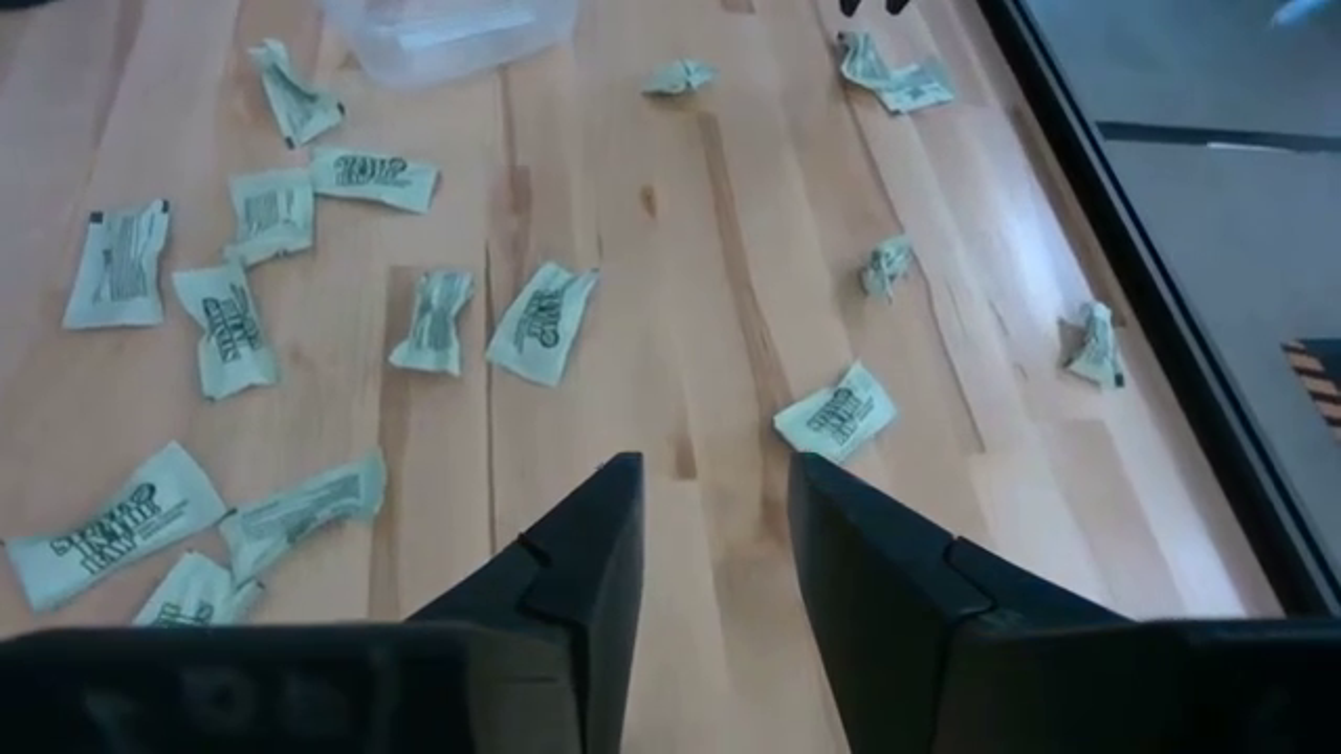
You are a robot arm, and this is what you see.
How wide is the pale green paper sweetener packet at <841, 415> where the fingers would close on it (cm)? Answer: 3.1cm
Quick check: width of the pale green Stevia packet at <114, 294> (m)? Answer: 0.032m
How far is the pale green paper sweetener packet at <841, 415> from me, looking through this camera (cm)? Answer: 31.7cm
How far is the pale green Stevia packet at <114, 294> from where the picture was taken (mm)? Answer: 279mm
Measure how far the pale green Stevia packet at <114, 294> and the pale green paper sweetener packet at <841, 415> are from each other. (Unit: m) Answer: 0.317m
